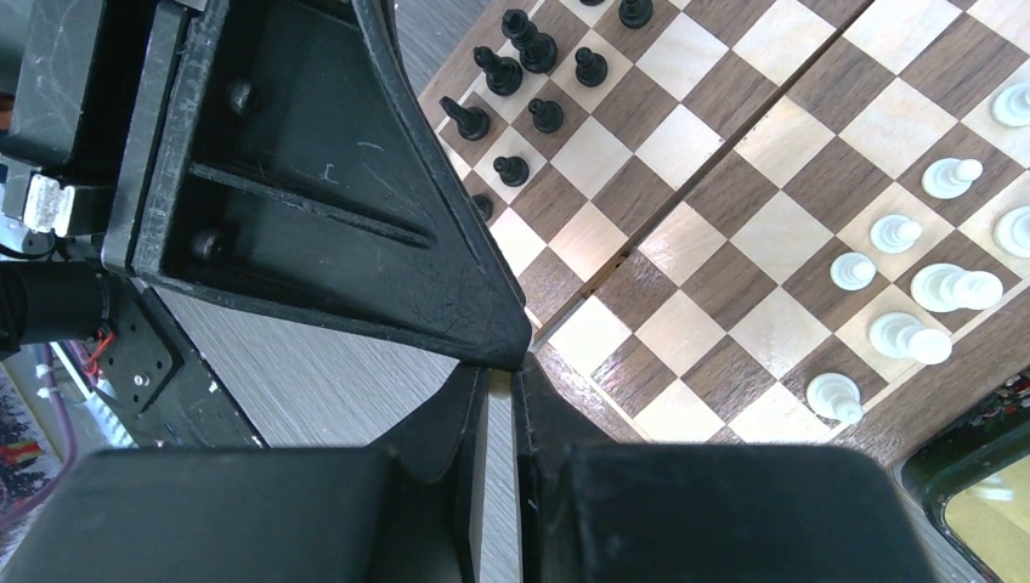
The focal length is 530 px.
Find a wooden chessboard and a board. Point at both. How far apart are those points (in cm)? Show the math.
Wooden chessboard: pixel (759, 132), depth ≈ 23.2 cm
Board: pixel (702, 337), depth ≈ 24.5 cm
Gap across the image ≈ 9.4 cm
Depth gap = 24.5 − 23.2 = 1.3 cm
Total distance = √(gap across the image² + depth gap²) = √(9.4² + 1.3²) = 9.5 cm
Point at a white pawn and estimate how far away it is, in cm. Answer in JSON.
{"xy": [903, 339], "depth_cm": 20.1}
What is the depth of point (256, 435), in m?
0.381
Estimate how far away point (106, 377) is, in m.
0.429
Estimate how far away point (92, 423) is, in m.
0.443
